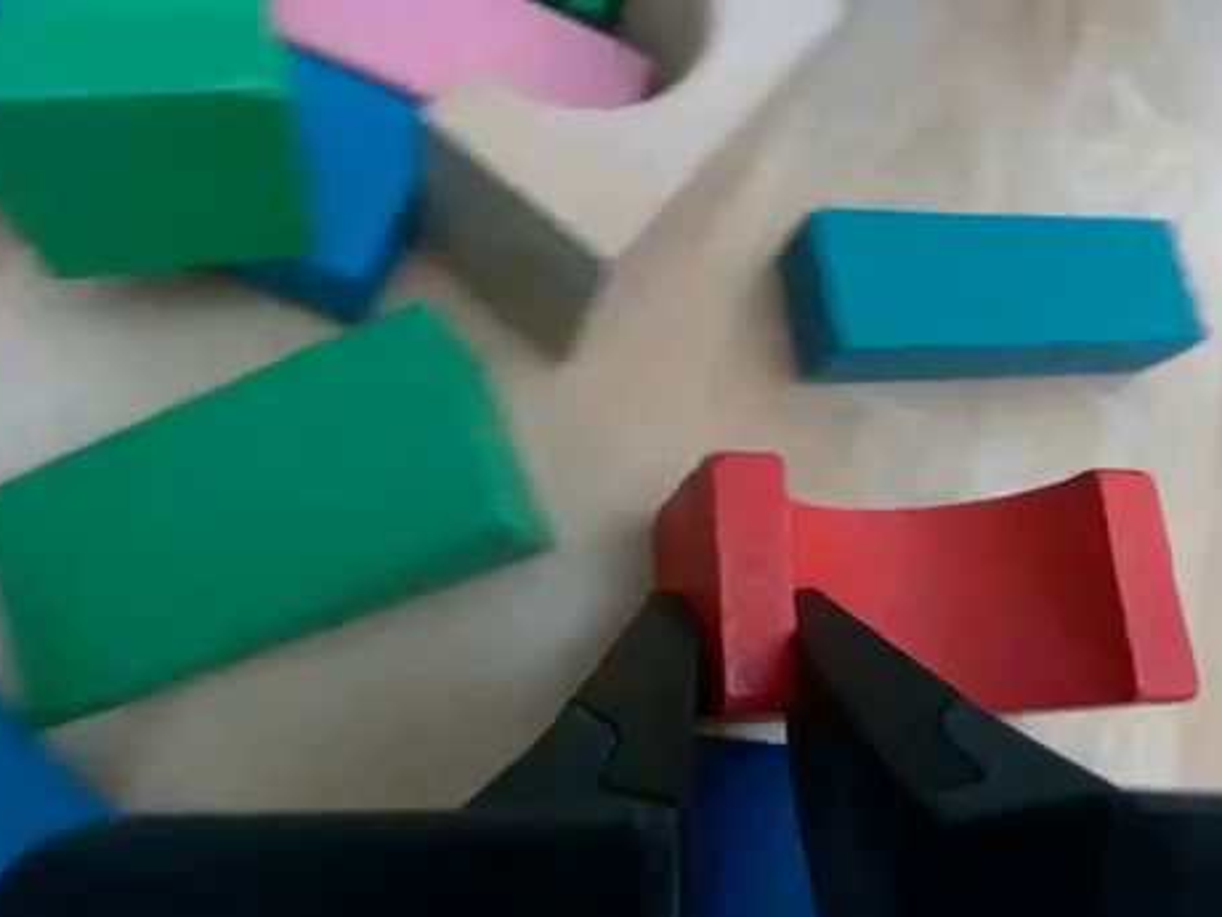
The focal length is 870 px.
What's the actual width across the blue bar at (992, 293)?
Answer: 1.0 in
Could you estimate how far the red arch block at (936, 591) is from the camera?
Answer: 4.7 in
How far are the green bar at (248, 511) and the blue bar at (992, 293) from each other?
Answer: 4.4 in
